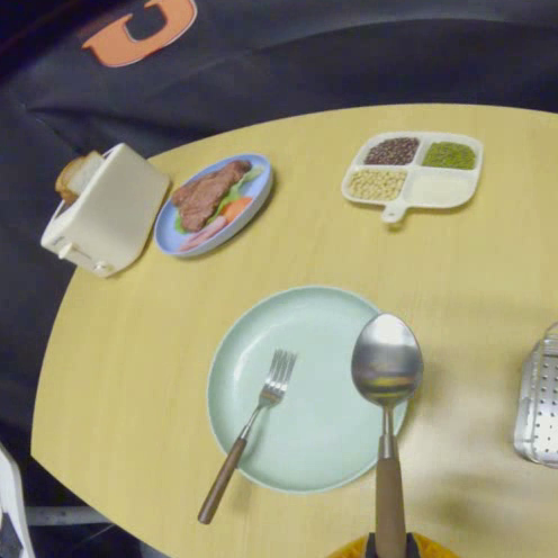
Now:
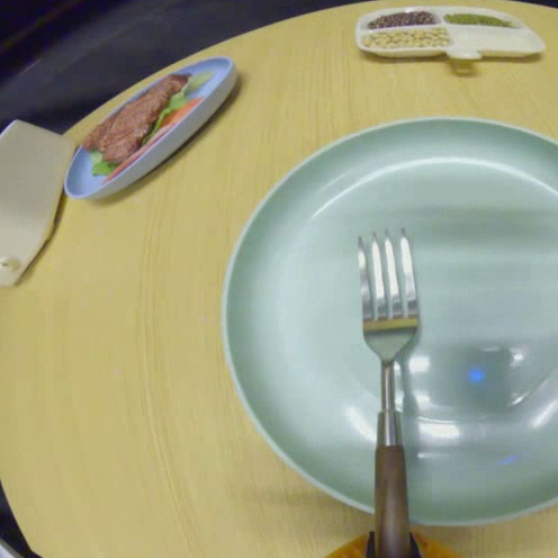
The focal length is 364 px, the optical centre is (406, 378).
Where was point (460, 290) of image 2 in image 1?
[309, 378]
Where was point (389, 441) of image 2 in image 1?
[246, 432]
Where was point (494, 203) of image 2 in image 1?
[344, 336]
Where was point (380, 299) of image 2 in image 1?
[274, 373]
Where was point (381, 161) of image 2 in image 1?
[302, 301]
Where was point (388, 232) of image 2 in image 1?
[291, 341]
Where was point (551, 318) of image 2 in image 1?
[343, 403]
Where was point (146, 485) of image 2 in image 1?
[150, 425]
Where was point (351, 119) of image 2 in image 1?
[313, 258]
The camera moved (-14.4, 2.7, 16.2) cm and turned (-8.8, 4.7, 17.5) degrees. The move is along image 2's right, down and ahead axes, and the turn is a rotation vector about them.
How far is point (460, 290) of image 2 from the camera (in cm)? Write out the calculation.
Match in image 1: (309, 378)
Lens distortion: too large to triangulate
Estimated depth ≈ 15.7 cm
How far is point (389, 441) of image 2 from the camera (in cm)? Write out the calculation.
Match in image 1: (246, 432)
Lens distortion: too large to triangulate
Estimated depth ≈ 13.2 cm
